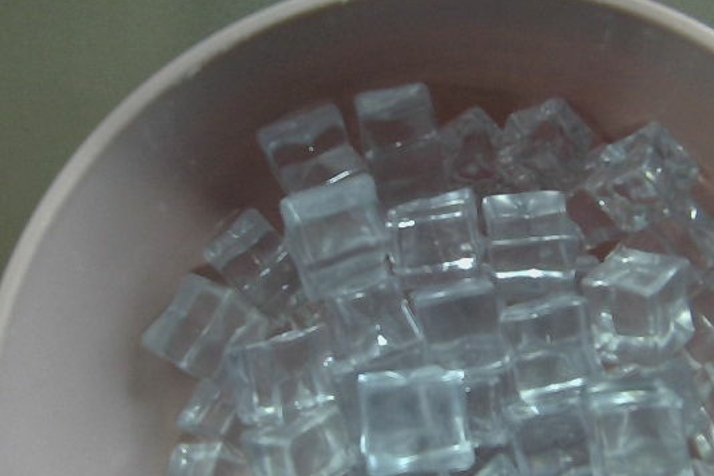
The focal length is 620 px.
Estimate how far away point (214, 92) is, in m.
0.13
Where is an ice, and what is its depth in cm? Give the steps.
Location: (411, 409)
Edges: (408, 370), (419, 471)
Size in pixels = √((419 − 408)² + (471 − 370)²) = 102 px
Actual size ≈ 2.2 cm
Distance = focal length × actual size ÷ size in pixels = 620 × 2.2 ÷ 102 = 13.4 cm
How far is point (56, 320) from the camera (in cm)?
13.4
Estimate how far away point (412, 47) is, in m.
0.14
